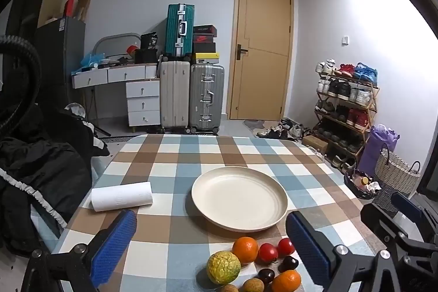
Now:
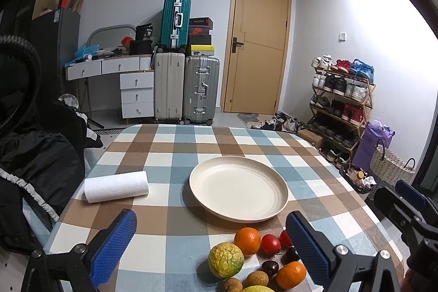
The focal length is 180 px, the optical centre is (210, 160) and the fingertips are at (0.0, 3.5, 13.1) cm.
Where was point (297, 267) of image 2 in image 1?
[292, 275]
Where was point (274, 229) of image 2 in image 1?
[272, 238]
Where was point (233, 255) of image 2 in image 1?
[230, 262]
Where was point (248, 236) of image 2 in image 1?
[246, 245]
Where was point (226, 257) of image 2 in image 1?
[222, 265]
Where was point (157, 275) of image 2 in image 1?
[158, 280]
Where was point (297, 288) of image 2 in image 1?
out of view
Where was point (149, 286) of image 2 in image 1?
[150, 290]
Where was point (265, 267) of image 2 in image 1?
[261, 275]
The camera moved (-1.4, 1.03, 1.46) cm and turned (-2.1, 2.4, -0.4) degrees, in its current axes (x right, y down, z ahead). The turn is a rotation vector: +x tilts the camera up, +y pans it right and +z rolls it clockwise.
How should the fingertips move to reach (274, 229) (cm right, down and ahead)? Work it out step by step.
Match in image 1: (272, 238)
Lens distortion: too large to triangulate
Depth by eye ≈ 31.6 cm
Right of the camera ≈ 12.4 cm
Down from the camera ≈ 13.6 cm
Offset = (right, down, depth) - fingertips = (12.4, 13.6, 31.6) - (0.0, 3.5, 13.1) = (12.4, 10.1, 18.5) cm
Is that point where the fingertips would close? no
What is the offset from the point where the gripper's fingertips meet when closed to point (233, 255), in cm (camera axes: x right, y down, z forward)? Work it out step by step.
Match in image 1: (230, 262)
Lens distortion: large, but it mostly cancels out here
With the camera's turn undone = (230, 262) rotated by (2.1, -2.4, 0.4) degrees = (221, 253)
Disparity in x = 221 - 233 = -12 px
Pixels from centre = 221 - 210 = 11 px
Depth = (focal length × move right - pixels from centre × move ahead) / disparity = (180 × (-1.4) - 11 × 1.46) / (-12) = (-252 - 16.06) / (-12) = -268.06 / (-12) = 22.3 cm
Right of the camera ≈ 3.2 cm
Down from the camera ≈ 13.2 cm
Offset = (right, down, depth) - fingertips = (3.2, 13.2, 22.3) - (0.0, 3.5, 13.1) = (3.2, 9.7, 9.2) cm
Is that point where the fingertips would close? no
